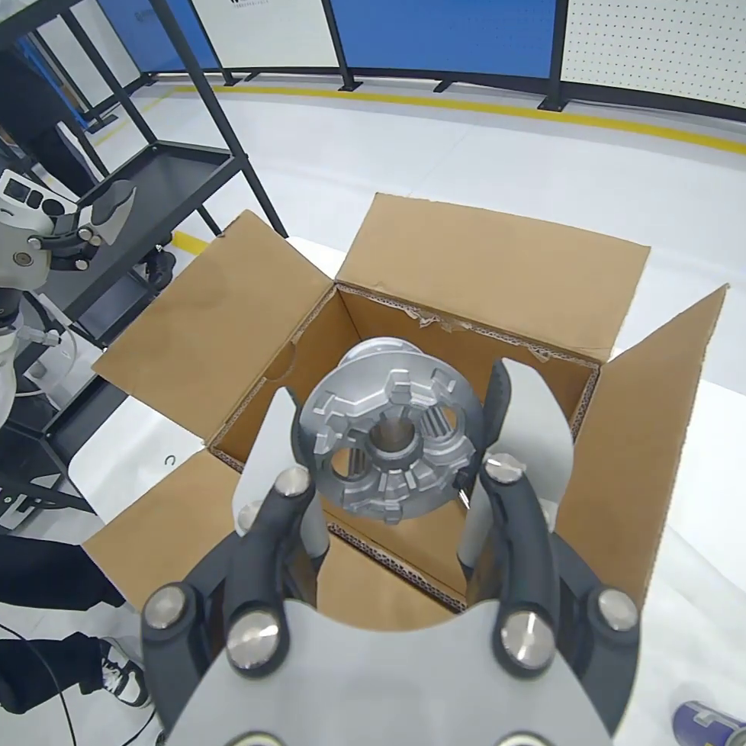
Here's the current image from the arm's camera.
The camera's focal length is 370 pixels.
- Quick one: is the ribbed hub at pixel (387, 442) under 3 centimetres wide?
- no
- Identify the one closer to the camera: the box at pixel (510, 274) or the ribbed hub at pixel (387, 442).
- the ribbed hub
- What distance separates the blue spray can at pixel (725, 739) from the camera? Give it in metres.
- 0.24 metres
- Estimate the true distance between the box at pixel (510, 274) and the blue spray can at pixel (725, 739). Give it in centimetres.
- 40 centimetres
